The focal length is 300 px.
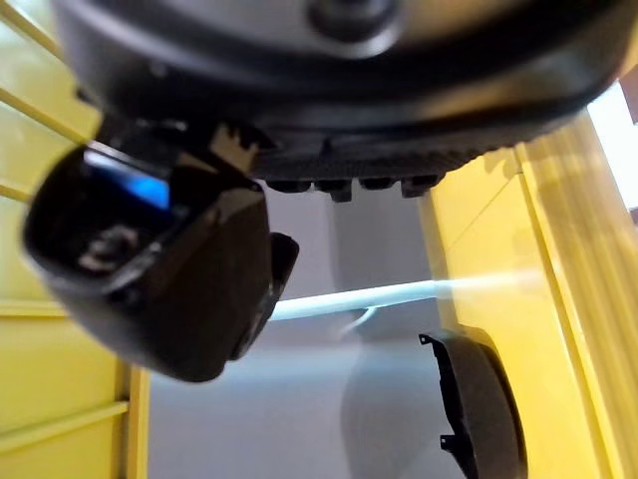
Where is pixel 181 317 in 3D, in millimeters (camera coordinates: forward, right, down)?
(58, -28, 13)

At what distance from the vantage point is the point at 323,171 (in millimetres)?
78

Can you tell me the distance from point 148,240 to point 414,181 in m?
0.076

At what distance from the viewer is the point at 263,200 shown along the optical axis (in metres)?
0.069

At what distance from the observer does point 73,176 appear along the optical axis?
2.07 inches

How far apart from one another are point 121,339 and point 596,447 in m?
0.189

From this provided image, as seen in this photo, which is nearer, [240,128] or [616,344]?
[240,128]

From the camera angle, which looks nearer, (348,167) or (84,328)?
(84,328)

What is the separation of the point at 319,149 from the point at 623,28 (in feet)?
0.173

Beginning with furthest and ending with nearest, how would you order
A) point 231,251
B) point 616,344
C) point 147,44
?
point 616,344 > point 231,251 > point 147,44

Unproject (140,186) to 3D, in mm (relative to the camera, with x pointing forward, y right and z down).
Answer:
(52, -32, -11)

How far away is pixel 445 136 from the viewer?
5.8 centimetres

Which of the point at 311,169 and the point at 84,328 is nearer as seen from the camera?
the point at 84,328

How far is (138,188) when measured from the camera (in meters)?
0.052

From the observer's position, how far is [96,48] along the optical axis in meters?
0.043

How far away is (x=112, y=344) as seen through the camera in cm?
5.4

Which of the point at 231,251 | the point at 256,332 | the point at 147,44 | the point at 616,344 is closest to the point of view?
the point at 147,44

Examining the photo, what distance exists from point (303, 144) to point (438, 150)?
29 mm

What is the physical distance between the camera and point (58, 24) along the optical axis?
0.138 feet

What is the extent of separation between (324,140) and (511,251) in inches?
6.94

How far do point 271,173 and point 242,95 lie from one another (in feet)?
0.107

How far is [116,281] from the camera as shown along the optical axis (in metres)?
0.046

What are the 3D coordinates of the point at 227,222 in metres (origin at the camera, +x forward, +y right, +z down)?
(0.060, -0.020, -0.005)
